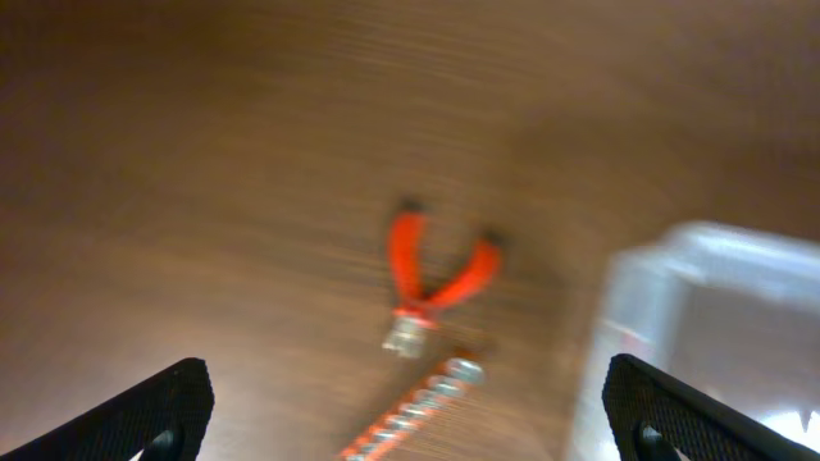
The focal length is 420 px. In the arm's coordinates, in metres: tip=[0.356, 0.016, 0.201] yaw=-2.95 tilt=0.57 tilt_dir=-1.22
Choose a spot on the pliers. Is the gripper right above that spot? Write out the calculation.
Pliers: pixel (419, 309)
Where the gripper would land: (439, 310)
Error right in the picture ≈ -0.013 m
Error up in the picture ≈ 0.001 m
Picture right, in the arm's axes = (cos(yaw), sin(yaw)) = (cos(-2.95), sin(-2.95)) = (-0.982, -0.190)
Picture up, in the arm's axes = (-sin(yaw), cos(yaw)) = (0.190, -0.982)
Move = error right × picture right + error up × picture up = -0.013 × (-0.982, -0.190) + 0.001 × (0.190, -0.982) = (0.013, 0.001) m
Goal = tip + move = (0.356, 0.016) + (0.013, 0.001) = (0.369, 0.017) m
Distance to move = √(0.013² + 0.001²) = 0.013 m
Lined up (within 0.02 m)? 0.013 < 0.02, so yes
